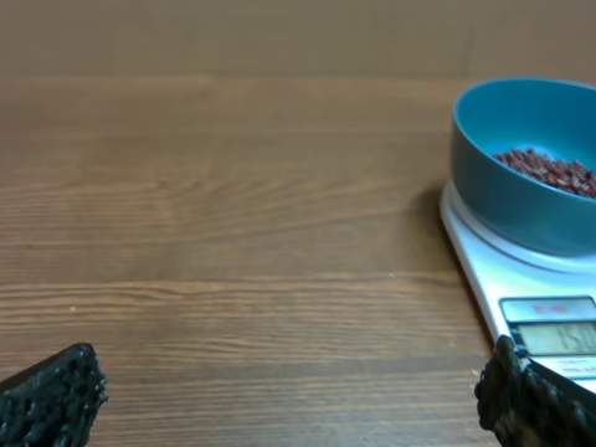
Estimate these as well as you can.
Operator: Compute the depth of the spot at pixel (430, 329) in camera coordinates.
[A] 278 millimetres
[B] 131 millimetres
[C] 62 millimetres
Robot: A
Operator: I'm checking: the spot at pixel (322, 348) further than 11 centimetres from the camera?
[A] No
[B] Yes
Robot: B
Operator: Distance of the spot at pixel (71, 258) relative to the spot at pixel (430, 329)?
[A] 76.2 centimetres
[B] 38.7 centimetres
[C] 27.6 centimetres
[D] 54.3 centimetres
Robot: C
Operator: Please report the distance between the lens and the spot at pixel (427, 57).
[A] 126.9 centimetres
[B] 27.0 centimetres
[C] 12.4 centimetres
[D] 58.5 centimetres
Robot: D
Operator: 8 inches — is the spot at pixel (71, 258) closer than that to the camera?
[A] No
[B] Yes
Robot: A
